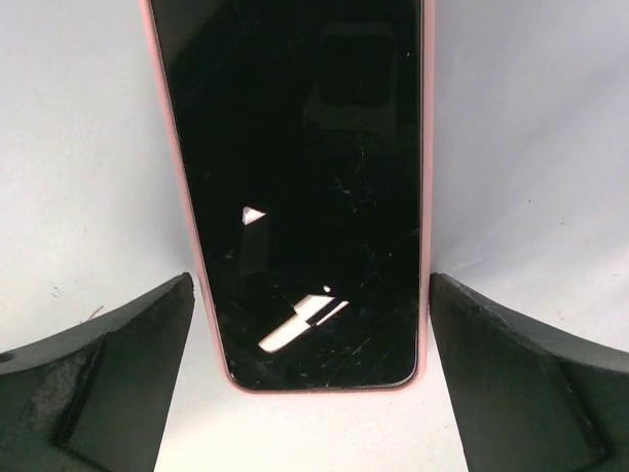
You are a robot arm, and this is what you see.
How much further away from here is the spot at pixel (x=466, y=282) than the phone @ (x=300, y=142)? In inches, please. 1.1 inches
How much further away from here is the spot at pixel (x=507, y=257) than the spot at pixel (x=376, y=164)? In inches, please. 0.8 inches
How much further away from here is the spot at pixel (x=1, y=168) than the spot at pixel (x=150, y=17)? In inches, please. 1.3 inches
